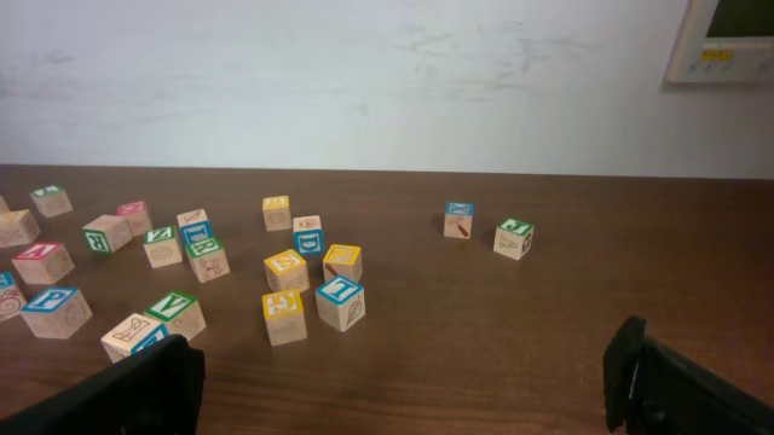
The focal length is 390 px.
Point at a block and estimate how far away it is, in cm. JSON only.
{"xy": [57, 312], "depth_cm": 31.8}
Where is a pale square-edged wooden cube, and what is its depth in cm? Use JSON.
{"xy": [44, 265], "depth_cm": 38.2}
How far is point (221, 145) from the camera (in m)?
0.634
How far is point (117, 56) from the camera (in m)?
0.575
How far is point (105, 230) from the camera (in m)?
0.427
